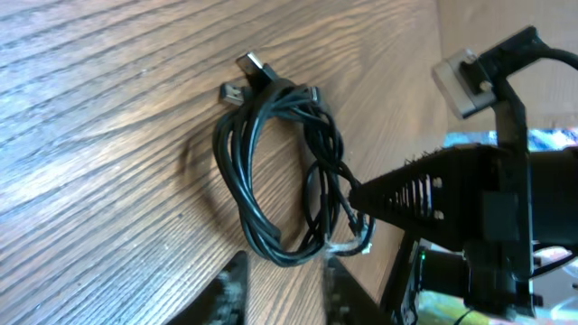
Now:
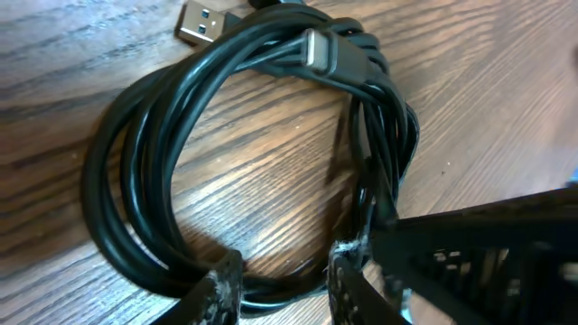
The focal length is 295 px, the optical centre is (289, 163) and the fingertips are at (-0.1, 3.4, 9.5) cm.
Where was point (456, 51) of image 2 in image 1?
[339, 73]
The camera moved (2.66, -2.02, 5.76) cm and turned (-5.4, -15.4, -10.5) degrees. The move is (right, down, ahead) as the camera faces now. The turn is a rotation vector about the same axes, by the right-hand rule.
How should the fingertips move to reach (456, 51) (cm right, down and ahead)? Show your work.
Match in image 1: (339, 73)
Lens distortion: small
Corrected for the turn = (339, 73) rotated by (5.4, 15.4, 10.5) degrees = (451, 51)
Parallax in x = 451 - 456 = -5 px, too small to triangulate
Depth ~ 21.0 cm
Right of the camera ~ 12.0 cm
Down from the camera ~ -8.1 cm
Offset = (right, down, depth) - fingertips = (12.0, -8.1, 21.0) - (-0.1, 3.4, 9.5) = (12.1, -11.5, 11.5) cm
Between the fingers? no
